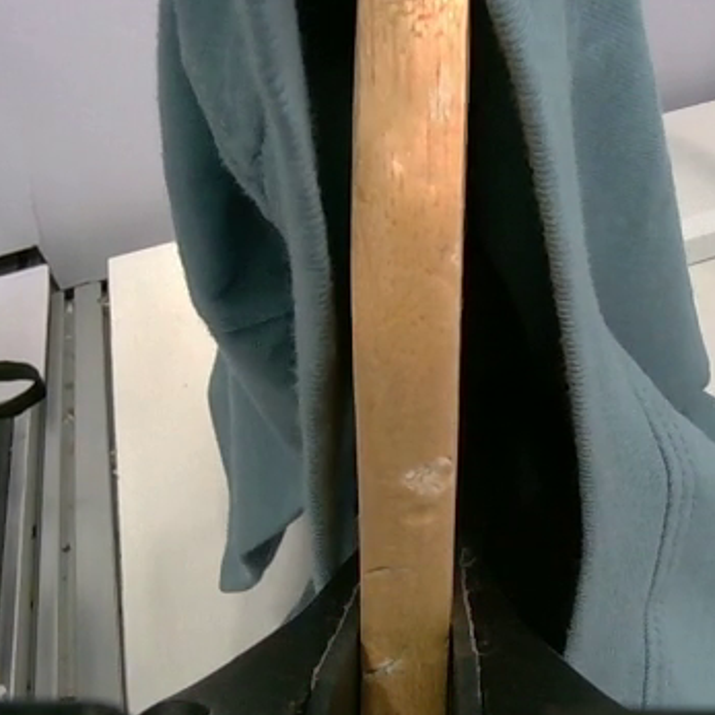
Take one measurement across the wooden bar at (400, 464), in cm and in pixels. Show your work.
Actual size ≈ 1.1 cm
Edges: (357, 464), (456, 466)
Apparent size = √((456 − 357)² + (466 − 464)²) = 99 px
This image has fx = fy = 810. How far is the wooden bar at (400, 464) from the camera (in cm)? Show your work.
Distance = focal length × actual size ÷ apparent size = 810 × 1.1 ÷ 99 = 9.0 cm
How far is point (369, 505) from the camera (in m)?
0.093
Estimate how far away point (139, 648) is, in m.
0.365
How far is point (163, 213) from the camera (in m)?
0.679
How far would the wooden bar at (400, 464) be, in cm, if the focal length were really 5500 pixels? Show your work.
Distance = focal length × actual size ÷ apparent size = 5500 × 1.1 ÷ 99 = 61.1 cm
